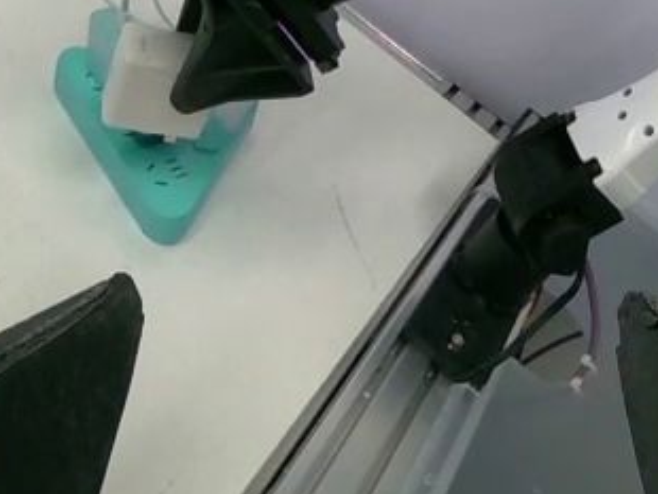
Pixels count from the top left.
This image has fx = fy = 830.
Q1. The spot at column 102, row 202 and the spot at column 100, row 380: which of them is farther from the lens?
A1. the spot at column 102, row 202

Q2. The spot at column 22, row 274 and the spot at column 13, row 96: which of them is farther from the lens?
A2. the spot at column 13, row 96

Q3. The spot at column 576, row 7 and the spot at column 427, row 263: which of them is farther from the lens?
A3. the spot at column 576, row 7

